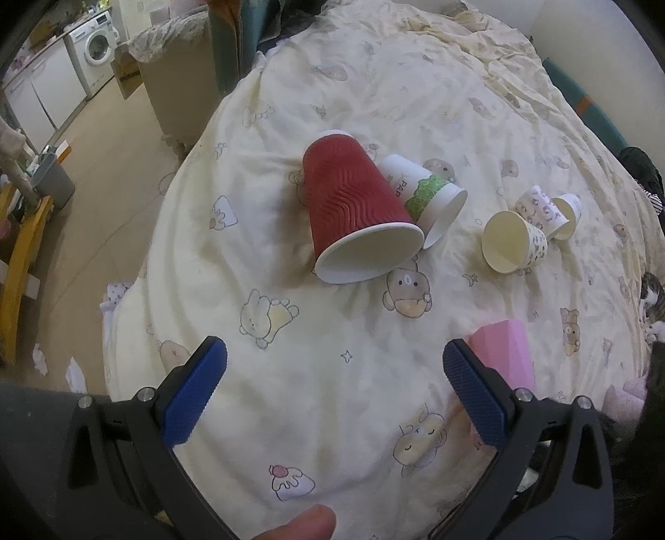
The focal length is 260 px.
Prompt: Sweeping a sheet leftward across the whole view, which ends up covered first: the red cup @ (363, 233) or the pale patterned cup @ (534, 205)?
Response: the pale patterned cup

Prompt: If the image were rotated a full 360 degrees, which side would the cartoon-print cup @ (513, 244) be on, right or left?
Response: right

Prompt: If you flipped this picture across its horizontal axis, on which side of the red cup @ (363, 233) would the cartoon-print cup @ (513, 244) be: left or right?
Response: right

Prompt: Would the red cup @ (363, 233) need a longer hook than the cartoon-print cup @ (513, 244) to pull it in to the camera?
Response: no

